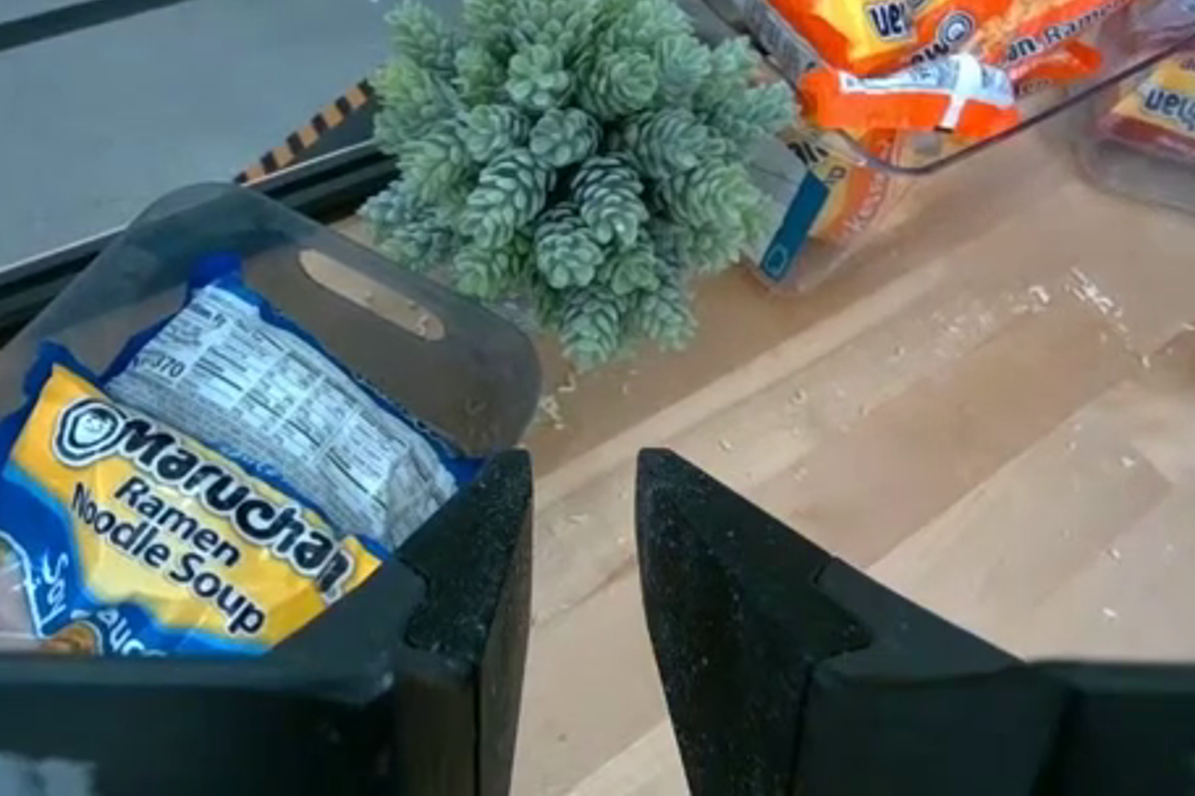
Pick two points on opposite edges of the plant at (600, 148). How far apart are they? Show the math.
Physical size ≈ 14.7 cm
Edge pixels: (391, 27), (752, 236)
Apparent size = √((752 - 391)² + (236 - 27)²) = 417 px
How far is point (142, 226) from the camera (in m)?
0.28
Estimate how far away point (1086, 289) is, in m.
0.43
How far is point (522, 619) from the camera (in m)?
0.09
